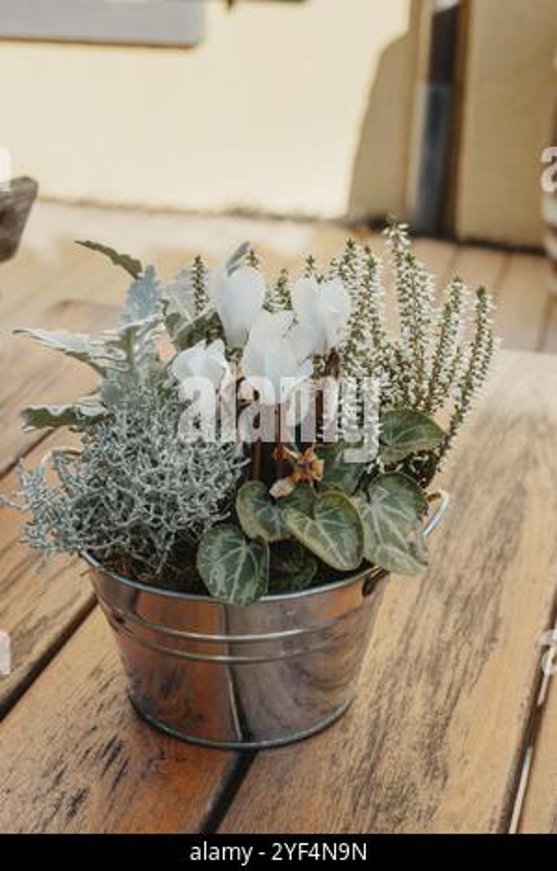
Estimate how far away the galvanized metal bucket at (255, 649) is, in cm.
83.2
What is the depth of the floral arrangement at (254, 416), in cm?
79.0
